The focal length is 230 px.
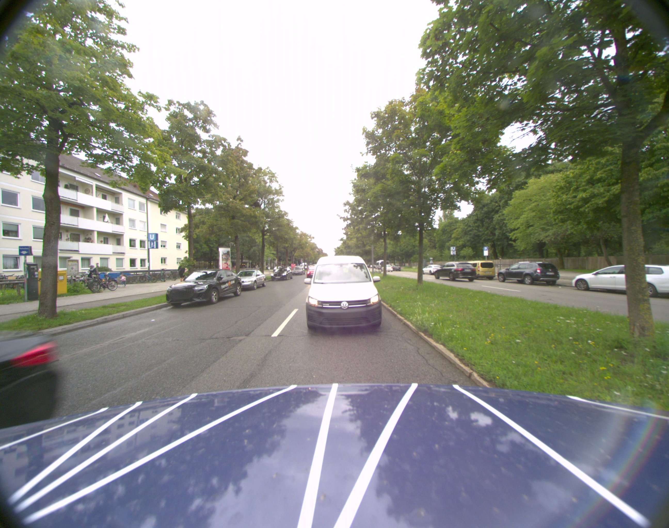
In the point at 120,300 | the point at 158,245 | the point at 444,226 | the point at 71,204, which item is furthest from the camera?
the point at 444,226

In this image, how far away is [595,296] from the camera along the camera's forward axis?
11.2 metres

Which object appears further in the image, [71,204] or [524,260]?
[524,260]

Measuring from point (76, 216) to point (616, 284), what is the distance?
49463mm

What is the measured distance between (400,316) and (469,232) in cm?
6151

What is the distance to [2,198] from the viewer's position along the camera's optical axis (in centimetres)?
2079

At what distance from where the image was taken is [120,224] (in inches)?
1305

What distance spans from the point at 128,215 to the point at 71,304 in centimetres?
3119

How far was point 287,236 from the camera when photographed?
108ft

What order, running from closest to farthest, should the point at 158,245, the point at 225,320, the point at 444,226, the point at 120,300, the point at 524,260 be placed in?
the point at 225,320 < the point at 120,300 < the point at 158,245 < the point at 524,260 < the point at 444,226

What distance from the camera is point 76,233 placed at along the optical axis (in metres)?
28.1

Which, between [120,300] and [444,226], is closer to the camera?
[120,300]

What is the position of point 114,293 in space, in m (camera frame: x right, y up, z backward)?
(-13.70, -1.63, -14.54)

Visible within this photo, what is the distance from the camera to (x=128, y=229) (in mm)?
33837

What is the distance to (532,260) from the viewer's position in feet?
133

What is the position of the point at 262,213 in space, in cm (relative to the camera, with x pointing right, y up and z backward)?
(-688, 505, -2216)

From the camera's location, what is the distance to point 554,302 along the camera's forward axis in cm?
920

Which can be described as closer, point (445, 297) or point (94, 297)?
point (445, 297)

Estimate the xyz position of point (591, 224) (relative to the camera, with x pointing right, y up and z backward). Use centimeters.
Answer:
(2083, 340, -1917)

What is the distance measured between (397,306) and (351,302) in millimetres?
3166

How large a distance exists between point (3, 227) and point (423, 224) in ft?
115

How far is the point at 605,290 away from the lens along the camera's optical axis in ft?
39.4

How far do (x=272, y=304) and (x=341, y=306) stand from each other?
6.29m
